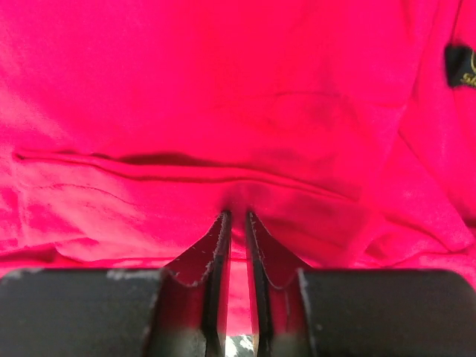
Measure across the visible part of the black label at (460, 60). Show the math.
Physical size ≈ 1.5 cm
Opposite edges: (460, 45), (460, 85)
Apparent size = 85 - 45 = 40 px
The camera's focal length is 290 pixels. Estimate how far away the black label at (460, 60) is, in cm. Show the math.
Depth = focal length · physical size / apparent size = 290 · 1.5 / 40 = 10.9 cm
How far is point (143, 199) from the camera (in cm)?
15.1
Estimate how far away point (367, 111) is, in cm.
12.7
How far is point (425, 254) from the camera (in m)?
0.16
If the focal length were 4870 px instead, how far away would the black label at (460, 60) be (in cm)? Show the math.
Depth = focal length · physical size / apparent size = 4870 · 1.5 / 40 = 182.6 cm
